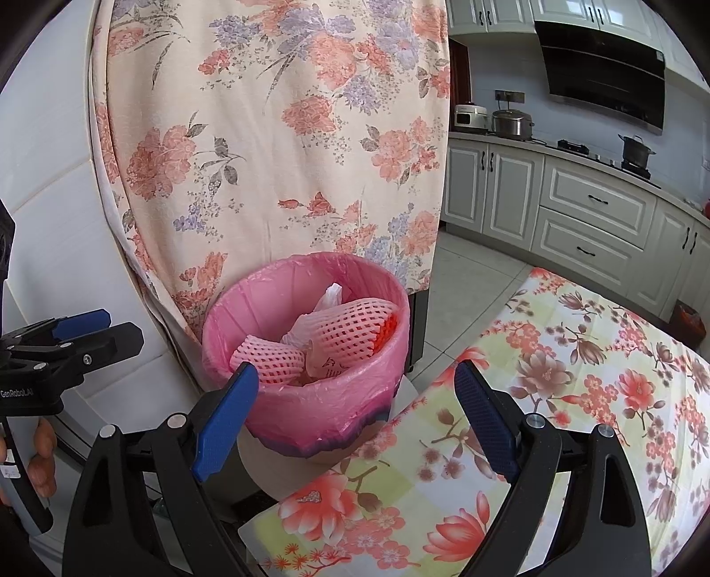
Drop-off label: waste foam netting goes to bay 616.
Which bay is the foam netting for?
Bay 616

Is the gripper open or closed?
The gripper is open, with its two blue-padded fingers wide apart.

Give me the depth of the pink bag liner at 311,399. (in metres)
Roughly 0.203 meters

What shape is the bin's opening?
Round

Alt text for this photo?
A gripper with blue pads faces a pink-lined trash bin beside a flower-patterned table, with a kitchen behind.

